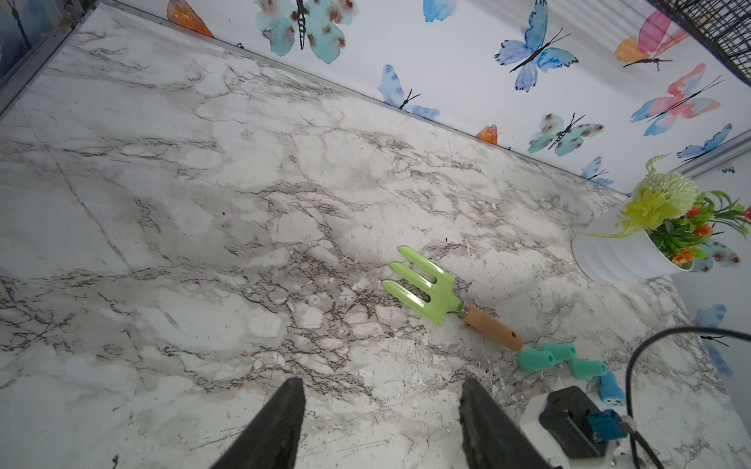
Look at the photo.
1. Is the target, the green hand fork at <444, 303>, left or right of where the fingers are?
Right, no doubt.
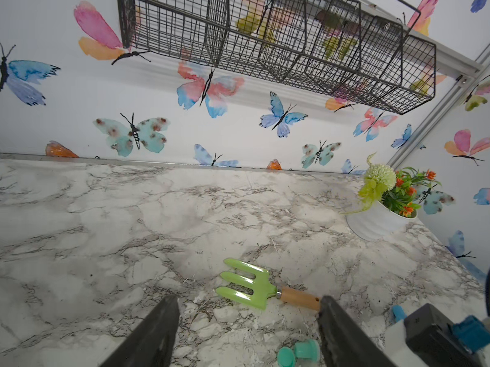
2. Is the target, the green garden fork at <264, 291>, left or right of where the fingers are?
Right, no doubt.
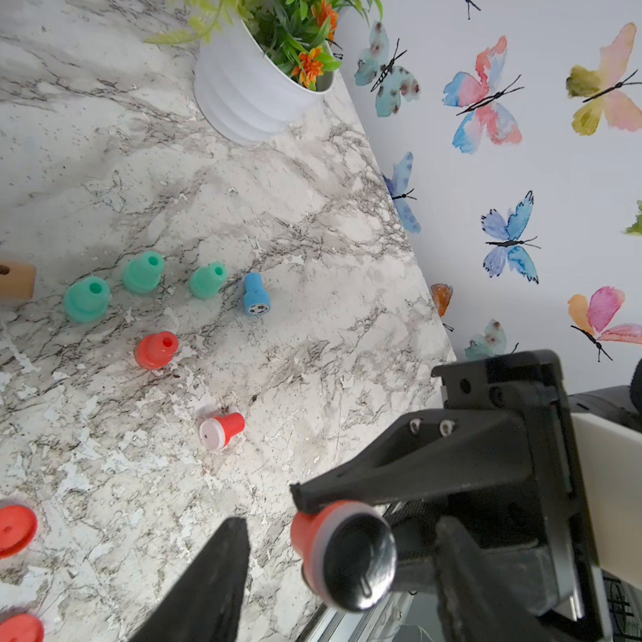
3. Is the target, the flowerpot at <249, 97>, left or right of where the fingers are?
Left, no doubt.
